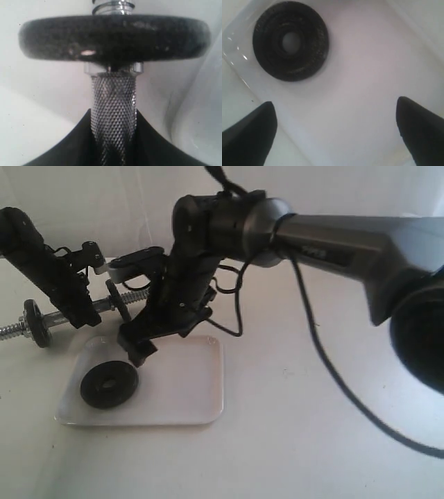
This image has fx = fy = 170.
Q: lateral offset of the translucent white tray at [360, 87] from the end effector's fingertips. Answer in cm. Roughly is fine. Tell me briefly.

Looks like 4 centimetres right.

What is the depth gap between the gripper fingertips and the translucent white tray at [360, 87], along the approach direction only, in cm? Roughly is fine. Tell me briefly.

9 centimetres more.

